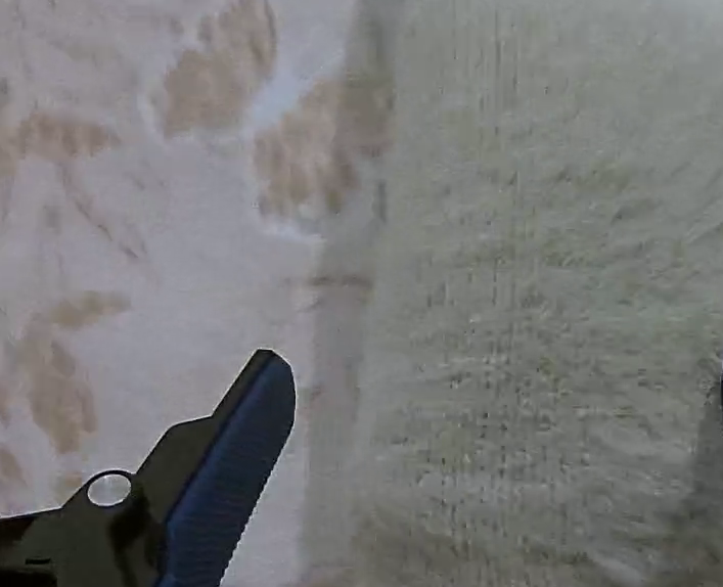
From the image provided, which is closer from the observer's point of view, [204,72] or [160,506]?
[160,506]

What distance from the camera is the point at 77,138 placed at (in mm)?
214

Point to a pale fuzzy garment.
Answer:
(611, 222)

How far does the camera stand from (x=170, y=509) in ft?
0.262

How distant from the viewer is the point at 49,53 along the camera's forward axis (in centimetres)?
22.7

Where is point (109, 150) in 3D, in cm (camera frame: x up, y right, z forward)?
(4.7, -9.2, 21.2)

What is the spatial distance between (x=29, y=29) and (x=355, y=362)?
20.0cm

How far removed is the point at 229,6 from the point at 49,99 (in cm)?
8.1

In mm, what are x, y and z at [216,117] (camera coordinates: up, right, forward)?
(60, -53, 214)

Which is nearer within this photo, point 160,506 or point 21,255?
point 160,506

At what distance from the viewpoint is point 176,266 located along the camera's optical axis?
0.198 metres

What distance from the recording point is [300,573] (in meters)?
0.170

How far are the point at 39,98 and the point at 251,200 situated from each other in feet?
0.345

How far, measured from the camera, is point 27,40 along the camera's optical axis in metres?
0.231

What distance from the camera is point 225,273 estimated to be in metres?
0.197

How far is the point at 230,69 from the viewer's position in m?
0.220

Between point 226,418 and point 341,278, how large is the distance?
9.8 cm

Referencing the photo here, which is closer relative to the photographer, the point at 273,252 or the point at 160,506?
the point at 160,506
